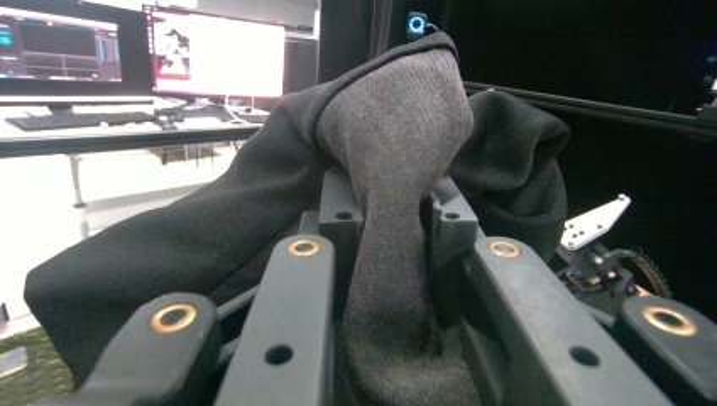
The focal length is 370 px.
> Which is closer to where the photo was taken from, point 692,134 or the grey-black cloth @ 398,127? Answer in JSON.
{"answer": "grey-black cloth @ 398,127"}
> Point 249,129 — depth? I need it in inches. Answer in JSON.
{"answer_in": 49.9}
> Taking depth into account, what's the distance between the grey-black cloth @ 398,127 and point 624,51? I need it in inches. Answer in JSON.
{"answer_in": 52.8}
> From point 249,129, how far is point 584,156? I need it in inches. Answer in JSON.
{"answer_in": 44.5}
> Estimate depth: point 273,317. I need it in inches. Answer in JSON.
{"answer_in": 2.3}
> Depth of point 624,51 from the viewer? I need it in inches. Answer in JSON.
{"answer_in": 42.9}
> what is distance of point 213,60 to the camera
I need it in inches. Answer in JSON.
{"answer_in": 68.3}
> Can you tell if point 584,156 is more than 70 inches away from the camera? Answer in JSON.
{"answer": false}
